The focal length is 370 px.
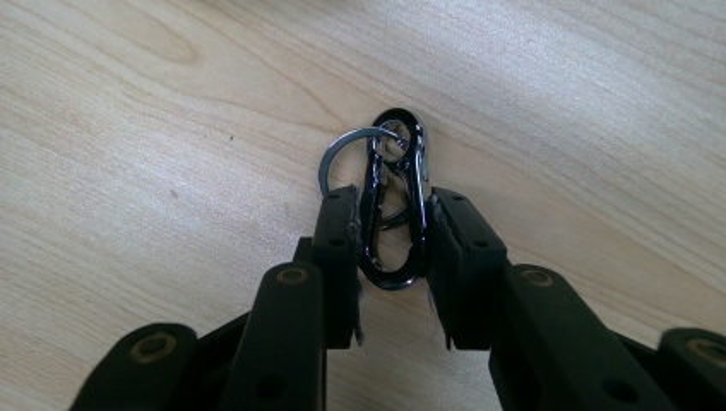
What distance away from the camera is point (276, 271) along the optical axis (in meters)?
0.07

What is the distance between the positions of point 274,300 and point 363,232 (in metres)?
0.03

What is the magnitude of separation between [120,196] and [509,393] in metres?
0.12

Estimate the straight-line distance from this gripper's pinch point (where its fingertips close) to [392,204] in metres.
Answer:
0.02

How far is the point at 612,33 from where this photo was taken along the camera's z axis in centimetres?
10.3

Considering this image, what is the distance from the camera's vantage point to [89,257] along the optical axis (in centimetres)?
11.7

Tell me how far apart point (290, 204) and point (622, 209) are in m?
0.10

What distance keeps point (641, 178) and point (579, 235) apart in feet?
0.08

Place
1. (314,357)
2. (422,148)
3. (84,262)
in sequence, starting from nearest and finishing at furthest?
(314,357) < (422,148) < (84,262)

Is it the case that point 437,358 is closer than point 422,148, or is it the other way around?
point 422,148

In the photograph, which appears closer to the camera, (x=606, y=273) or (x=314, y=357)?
(x=314, y=357)

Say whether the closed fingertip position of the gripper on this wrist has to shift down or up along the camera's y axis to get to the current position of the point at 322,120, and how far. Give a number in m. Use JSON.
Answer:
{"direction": "up", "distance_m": 0.033}

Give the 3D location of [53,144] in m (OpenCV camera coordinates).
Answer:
(-0.094, -0.019, 0.113)

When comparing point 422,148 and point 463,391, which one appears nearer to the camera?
point 422,148

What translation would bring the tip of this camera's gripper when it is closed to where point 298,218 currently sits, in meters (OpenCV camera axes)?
(-0.028, -0.005, 0.000)

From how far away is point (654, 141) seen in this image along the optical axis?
106 millimetres

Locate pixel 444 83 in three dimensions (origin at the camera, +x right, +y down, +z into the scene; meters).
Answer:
(0.024, -0.035, 0.106)

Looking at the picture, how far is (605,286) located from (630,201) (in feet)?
0.09

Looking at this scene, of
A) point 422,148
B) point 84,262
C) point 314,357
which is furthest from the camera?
point 84,262

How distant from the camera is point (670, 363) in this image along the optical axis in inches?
2.31

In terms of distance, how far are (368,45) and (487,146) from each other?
0.04m

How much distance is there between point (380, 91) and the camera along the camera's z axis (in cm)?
10.7

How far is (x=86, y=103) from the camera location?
0.363 feet

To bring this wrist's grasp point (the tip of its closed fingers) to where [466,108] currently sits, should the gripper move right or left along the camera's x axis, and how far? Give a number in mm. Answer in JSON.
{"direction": "right", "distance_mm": 21}

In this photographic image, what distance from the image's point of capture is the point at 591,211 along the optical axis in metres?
0.11

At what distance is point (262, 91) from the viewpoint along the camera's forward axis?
108 millimetres

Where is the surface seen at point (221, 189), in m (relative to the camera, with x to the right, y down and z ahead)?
(-0.042, -0.005, 0.112)
